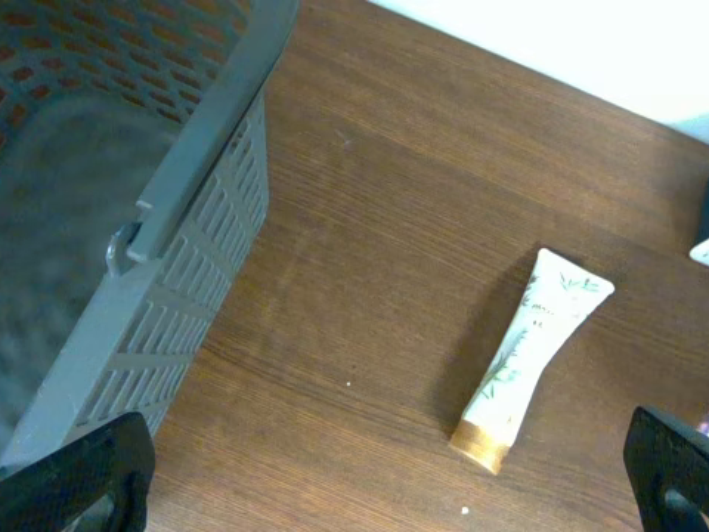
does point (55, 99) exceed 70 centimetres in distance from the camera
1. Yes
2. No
2
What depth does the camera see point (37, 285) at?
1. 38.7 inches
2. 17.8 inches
2
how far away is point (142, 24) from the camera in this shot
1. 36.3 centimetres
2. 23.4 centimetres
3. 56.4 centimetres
1
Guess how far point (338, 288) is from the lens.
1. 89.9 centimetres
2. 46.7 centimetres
2
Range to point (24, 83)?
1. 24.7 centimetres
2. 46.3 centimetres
2
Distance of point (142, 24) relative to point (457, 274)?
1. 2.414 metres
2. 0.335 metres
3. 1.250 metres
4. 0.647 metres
2
